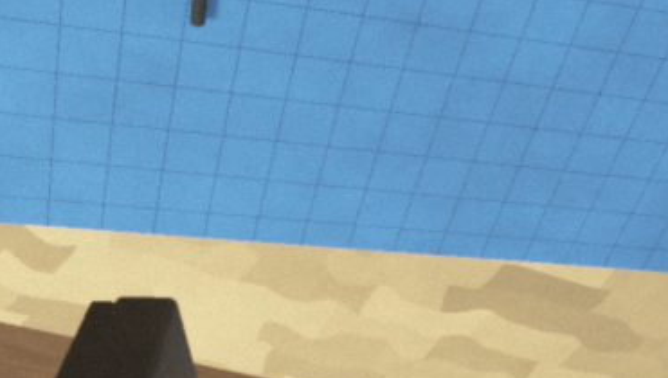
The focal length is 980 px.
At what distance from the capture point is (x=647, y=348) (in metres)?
0.476

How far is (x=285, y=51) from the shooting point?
0.336 metres

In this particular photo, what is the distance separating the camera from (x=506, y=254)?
0.416 metres

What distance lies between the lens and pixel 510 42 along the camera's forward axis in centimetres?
34.2
